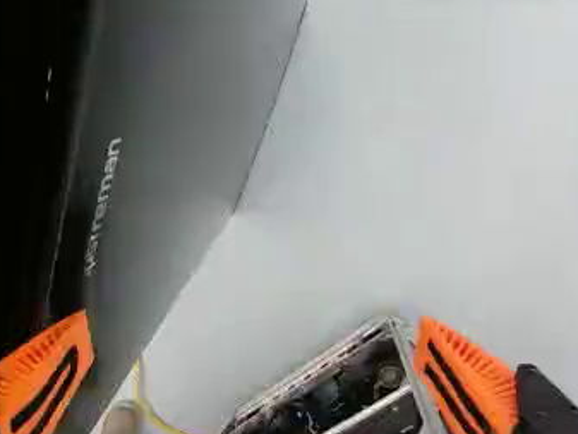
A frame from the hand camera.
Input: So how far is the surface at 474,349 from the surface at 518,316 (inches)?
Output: 38
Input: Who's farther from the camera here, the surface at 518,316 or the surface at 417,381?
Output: surface at 518,316
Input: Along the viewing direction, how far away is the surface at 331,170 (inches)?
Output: 36
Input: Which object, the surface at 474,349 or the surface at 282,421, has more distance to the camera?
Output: surface at 282,421
